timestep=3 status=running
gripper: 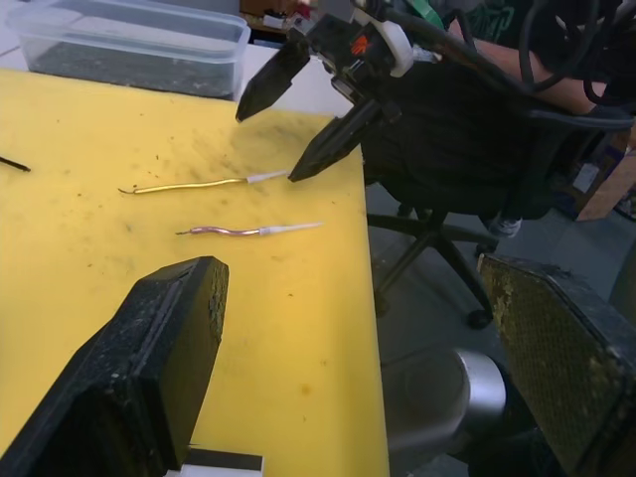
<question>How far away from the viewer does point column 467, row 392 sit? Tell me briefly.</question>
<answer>Depth: 33.5 cm.</answer>
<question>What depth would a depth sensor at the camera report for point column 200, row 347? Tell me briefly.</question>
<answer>Maybe 7.8 cm.</answer>
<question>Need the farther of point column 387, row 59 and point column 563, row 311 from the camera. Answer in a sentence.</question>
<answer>That would be point column 387, row 59.</answer>
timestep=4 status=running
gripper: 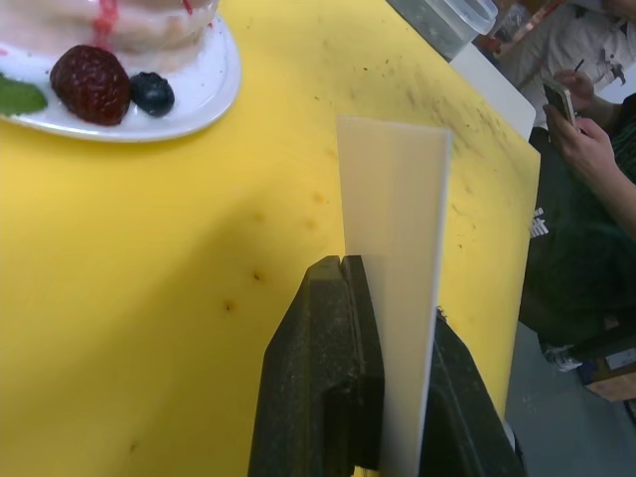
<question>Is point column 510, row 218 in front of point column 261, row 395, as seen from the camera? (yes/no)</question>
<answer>no</answer>
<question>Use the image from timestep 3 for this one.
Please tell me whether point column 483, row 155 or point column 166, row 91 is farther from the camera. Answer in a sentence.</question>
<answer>Point column 483, row 155 is deeper.</answer>
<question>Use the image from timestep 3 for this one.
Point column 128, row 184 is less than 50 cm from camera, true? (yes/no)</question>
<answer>yes</answer>
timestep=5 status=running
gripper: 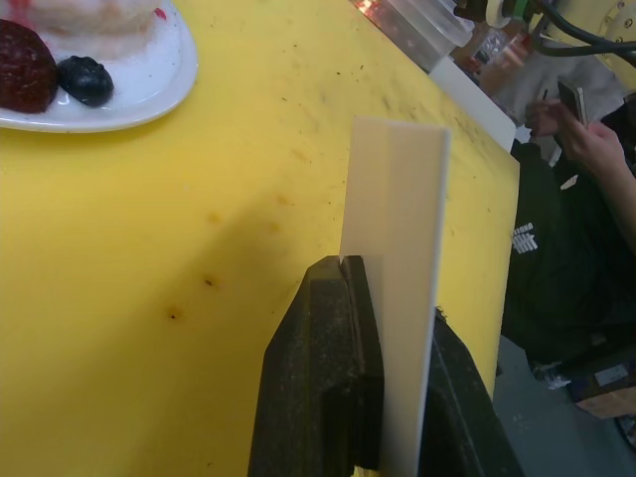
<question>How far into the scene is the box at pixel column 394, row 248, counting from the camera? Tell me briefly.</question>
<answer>6.4 cm or so.</answer>
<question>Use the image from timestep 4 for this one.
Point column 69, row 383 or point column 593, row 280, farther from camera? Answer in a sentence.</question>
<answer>Point column 593, row 280 is further away.</answer>
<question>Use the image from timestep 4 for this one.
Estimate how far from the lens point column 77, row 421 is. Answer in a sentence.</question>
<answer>The camera is 8.1 cm from point column 77, row 421.</answer>
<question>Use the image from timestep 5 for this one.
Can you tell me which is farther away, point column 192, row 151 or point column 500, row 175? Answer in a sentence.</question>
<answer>The more distant is point column 500, row 175.</answer>
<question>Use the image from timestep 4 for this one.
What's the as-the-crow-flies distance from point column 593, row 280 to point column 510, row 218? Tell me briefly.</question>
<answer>Around 79.8 cm, point to point.</answer>
